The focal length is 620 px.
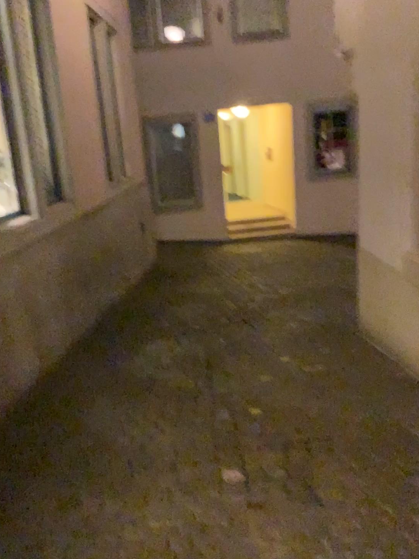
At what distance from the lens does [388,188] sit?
4137 mm

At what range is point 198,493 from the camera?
266cm

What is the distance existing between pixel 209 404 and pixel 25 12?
3.36m

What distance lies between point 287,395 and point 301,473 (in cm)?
111

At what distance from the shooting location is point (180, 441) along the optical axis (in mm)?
3260

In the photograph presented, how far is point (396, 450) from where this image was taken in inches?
115

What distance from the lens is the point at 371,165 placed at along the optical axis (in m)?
4.58

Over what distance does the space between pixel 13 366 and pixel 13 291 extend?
49 cm

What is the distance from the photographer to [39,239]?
4623 mm

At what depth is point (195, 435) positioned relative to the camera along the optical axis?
3.33 m

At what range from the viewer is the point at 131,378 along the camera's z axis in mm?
4498

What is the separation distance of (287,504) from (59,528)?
3.03ft

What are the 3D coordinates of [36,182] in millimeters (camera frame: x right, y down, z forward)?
(-1378, -775, 4888)

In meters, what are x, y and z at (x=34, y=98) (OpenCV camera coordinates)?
(-1.40, -1.44, 4.89)

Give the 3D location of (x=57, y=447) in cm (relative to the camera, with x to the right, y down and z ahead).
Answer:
(-81, 90, 324)

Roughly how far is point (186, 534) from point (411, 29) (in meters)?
2.93

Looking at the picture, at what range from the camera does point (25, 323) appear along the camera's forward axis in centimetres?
412
